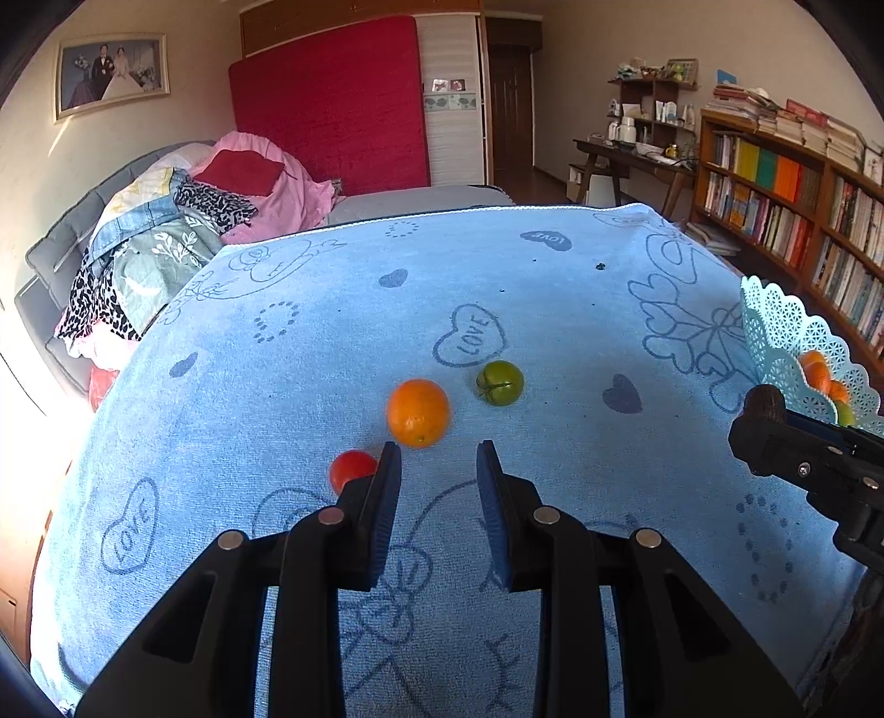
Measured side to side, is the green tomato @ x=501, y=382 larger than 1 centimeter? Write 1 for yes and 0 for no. 1
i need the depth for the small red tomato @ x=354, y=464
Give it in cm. Roughly 16.5 centimeters.
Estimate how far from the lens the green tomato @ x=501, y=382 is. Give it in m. Roughly 0.204 meters.
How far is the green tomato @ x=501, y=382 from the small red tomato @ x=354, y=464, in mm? Roughly 99 millimeters.
